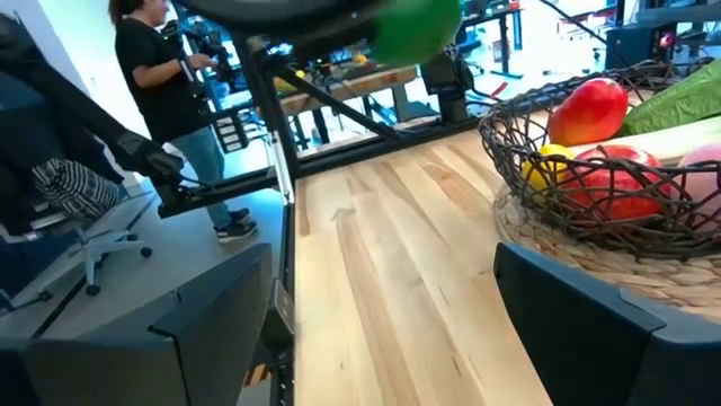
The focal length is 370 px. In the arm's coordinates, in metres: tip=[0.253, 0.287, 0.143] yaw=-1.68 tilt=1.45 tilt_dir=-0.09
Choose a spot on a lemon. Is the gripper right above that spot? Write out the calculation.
Lemon: at (539, 175)
Where the gripper would land: below the image
Gap right in the image ≈ 0.154 m
Gap up in the image ≈ 0.254 m
Image right, in the arm's axes = (cos(yaw), sin(yaw)) = (cos(-1.68), sin(-1.68)) = (-0.109, -0.994)
Image up, in the arm's axes = (-sin(yaw), cos(yaw)) = (0.994, -0.109)
Move = gap right * image right + gap up * image up = 0.154 * (-0.109, -0.994) + 0.254 * (0.994, -0.109) = (0.236, -0.181) m
New position = tip + move = (0.253, 0.287) + (0.236, -0.181) = (0.489, 0.106) m
Distance to move = sqrt(0.236^2 + (-0.181)^2) = 0.297 m
Lined up (within 0.02 m)? 0.297 >= 0.02, so no
